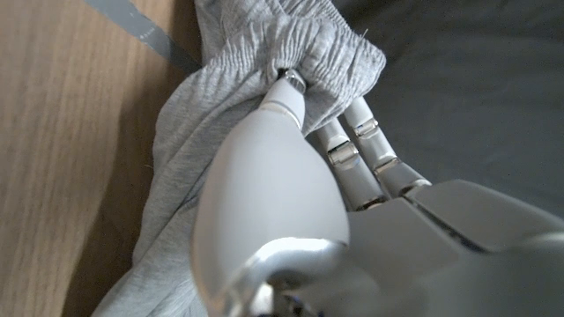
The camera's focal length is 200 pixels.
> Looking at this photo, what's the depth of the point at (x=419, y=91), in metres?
0.427 m
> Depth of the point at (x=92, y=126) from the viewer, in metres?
0.133 m
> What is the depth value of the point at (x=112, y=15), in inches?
5.1 in
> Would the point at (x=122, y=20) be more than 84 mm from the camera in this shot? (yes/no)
yes
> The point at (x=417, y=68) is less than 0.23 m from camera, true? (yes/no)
no
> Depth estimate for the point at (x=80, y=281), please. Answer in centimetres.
14.9 cm
